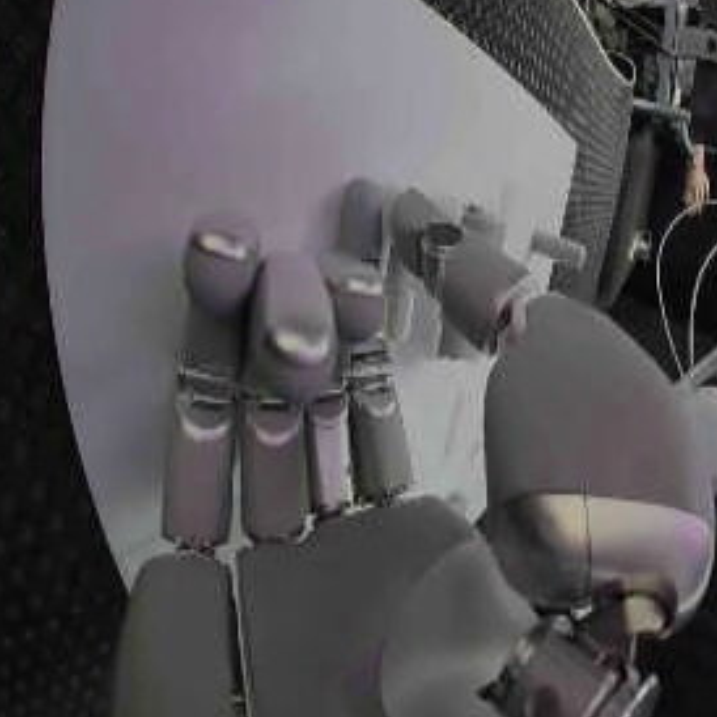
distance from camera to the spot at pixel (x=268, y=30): 9 centimetres
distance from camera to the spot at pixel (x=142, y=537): 12 centimetres
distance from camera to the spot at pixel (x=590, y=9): 74 centimetres
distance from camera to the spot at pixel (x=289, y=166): 11 centimetres
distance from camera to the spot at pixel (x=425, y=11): 12 centimetres
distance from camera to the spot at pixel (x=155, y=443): 11 centimetres
